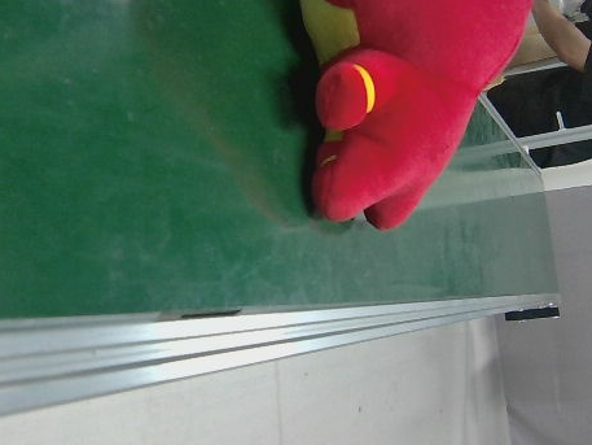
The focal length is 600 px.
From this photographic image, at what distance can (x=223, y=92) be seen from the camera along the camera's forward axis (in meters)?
0.227

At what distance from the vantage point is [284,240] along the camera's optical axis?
25.6 cm

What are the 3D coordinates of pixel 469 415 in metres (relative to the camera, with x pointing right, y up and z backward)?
(0.359, -0.399, -1.260)

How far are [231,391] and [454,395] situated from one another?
74.7cm

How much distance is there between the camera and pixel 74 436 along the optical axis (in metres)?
0.397

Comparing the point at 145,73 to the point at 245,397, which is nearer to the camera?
the point at 145,73

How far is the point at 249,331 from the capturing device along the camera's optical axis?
0.737ft

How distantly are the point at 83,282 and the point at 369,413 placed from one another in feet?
2.372

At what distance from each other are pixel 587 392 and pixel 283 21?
1.510 m

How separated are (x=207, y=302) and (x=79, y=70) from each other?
3.37 inches

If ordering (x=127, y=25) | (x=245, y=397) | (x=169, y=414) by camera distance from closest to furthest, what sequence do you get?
(x=127, y=25), (x=169, y=414), (x=245, y=397)

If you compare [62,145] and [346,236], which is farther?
[346,236]

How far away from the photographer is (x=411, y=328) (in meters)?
0.398

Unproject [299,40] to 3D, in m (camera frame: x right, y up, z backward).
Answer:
(0.002, 0.091, -0.296)

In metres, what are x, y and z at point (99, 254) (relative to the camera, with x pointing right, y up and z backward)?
(-0.054, -0.009, -0.163)

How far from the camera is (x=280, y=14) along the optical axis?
281 mm

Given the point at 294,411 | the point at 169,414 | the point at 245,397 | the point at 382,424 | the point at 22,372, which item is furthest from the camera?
the point at 382,424

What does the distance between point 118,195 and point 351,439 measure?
0.666m

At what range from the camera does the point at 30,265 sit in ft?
0.471

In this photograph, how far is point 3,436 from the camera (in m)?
0.352

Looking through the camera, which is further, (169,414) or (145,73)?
(169,414)

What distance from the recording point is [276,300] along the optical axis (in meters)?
0.244
